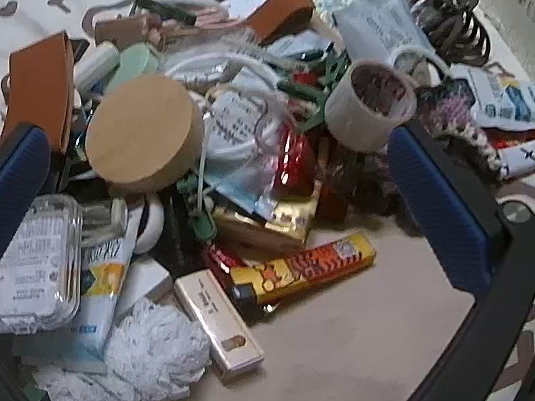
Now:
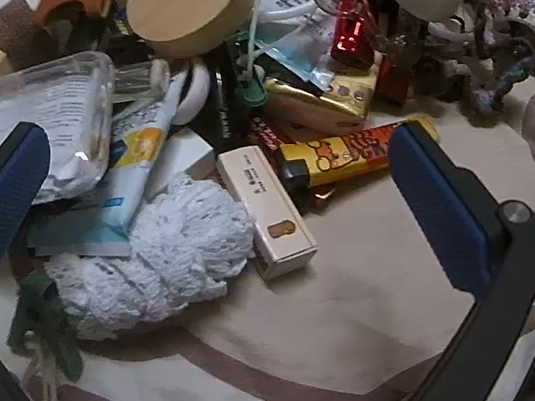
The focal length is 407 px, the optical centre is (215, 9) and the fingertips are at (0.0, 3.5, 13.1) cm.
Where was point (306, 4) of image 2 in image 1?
[251, 140]
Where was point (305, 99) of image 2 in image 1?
[251, 227]
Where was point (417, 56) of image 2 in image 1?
[355, 181]
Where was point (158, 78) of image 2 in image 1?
[118, 217]
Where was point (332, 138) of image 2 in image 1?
[276, 260]
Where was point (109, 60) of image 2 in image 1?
[73, 203]
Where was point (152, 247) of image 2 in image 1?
[125, 365]
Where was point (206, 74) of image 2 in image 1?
[160, 209]
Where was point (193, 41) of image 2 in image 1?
[148, 182]
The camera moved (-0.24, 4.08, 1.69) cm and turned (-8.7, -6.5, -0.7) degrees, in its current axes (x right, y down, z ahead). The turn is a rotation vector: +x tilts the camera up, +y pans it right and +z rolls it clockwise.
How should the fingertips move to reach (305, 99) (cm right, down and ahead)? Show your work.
In image 1: (251, 227)
Lens distortion: too large to triangulate
Depth ≈ 18.0 cm
Right of the camera ≈ 4.1 cm
Down from the camera ≈ 4.1 cm
Offset = (right, down, depth) - fingertips = (4.1, 4.1, 18.0) - (0.0, 3.5, 13.1) = (4.1, 0.6, 4.9) cm
Between the fingers? no
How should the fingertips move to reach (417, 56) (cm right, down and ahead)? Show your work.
In image 1: (355, 181)
Lens distortion: too large to triangulate
Depth ≈ 18.1 cm
Right of the camera ≈ 9.9 cm
Down from the camera ≈ 2.3 cm
Offset = (right, down, depth) - fingertips = (9.9, 2.3, 18.1) - (0.0, 3.5, 13.1) = (9.9, -1.2, 5.0) cm
Between the fingers? no
